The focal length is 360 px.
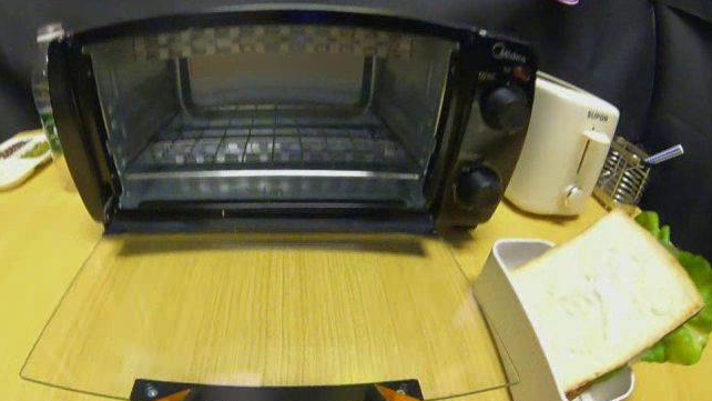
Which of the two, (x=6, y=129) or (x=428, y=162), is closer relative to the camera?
(x=428, y=162)

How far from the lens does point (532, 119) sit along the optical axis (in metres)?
0.302

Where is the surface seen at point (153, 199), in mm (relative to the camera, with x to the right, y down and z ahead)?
(-159, -5, 248)

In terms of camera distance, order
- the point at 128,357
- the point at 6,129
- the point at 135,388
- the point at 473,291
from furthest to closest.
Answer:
the point at 6,129
the point at 473,291
the point at 128,357
the point at 135,388

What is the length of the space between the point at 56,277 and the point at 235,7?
0.842ft

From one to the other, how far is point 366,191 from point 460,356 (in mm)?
153

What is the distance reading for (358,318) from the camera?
0.693 ft

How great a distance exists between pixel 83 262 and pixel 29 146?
0.320 meters

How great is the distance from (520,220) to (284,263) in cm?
24.5

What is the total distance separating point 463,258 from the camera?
0.909 feet

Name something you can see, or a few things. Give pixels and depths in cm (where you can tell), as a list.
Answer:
- bread (602, 298)
- oven (292, 118)
- white holder (526, 329): 16.8 cm
- door handle (278, 396): 13.0 cm

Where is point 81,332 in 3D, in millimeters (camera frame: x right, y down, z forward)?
(-174, 93, 161)

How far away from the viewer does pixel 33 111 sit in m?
0.466

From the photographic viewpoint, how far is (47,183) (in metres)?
0.303

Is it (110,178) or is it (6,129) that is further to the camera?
(6,129)

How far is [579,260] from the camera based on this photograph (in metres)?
0.202

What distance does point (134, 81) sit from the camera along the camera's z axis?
244 millimetres

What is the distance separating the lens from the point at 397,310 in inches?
8.69
